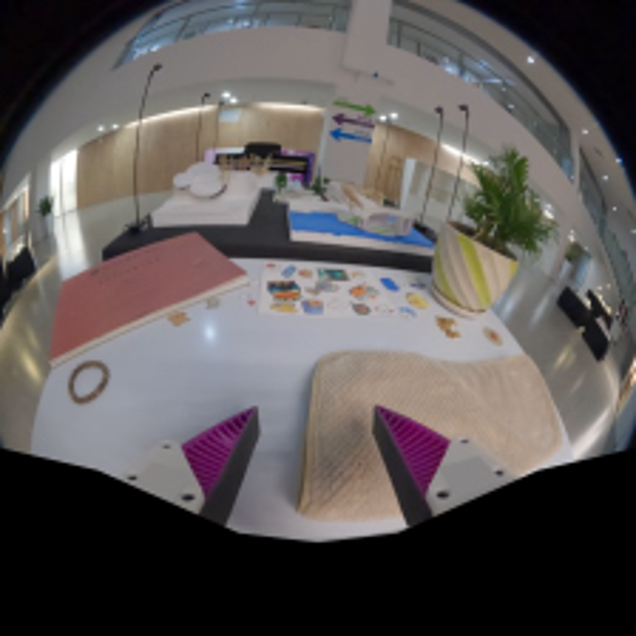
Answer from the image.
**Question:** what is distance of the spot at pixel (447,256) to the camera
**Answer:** Roughly 39.2 centimetres.

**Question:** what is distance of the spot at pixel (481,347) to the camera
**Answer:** Roughly 36.4 centimetres.

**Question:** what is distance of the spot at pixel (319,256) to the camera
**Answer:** Roughly 61.4 centimetres.

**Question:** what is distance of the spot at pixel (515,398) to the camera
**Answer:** Roughly 24.2 centimetres.

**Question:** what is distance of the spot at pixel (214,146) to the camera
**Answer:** Roughly 389.9 centimetres.

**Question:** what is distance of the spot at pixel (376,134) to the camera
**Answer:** Roughly 418.0 centimetres.

